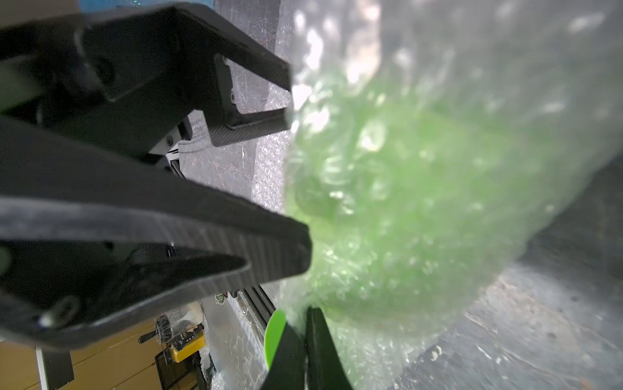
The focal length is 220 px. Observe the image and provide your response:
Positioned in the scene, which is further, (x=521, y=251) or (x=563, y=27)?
(x=521, y=251)

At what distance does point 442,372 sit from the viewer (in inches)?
5.31

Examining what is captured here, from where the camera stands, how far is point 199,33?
9.5 cm

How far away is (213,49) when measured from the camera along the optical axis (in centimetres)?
9.8

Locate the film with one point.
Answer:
(438, 84)

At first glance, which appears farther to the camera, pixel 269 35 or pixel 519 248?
pixel 269 35

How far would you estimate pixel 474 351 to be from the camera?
119mm

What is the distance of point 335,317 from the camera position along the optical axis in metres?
0.096

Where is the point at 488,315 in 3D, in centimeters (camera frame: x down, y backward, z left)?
(5.8, -11.1, -9.4)

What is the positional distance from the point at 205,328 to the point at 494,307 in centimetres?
73.8

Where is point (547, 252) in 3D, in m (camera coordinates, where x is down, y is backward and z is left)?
(0.023, -0.092, -0.102)

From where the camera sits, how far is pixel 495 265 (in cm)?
10.3

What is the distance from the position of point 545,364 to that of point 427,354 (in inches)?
2.24

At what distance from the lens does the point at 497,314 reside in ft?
0.356

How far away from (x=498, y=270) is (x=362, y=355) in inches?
3.01

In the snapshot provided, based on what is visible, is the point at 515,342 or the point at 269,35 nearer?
the point at 515,342

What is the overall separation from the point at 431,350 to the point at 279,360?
126mm

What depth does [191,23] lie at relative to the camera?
9.4 centimetres
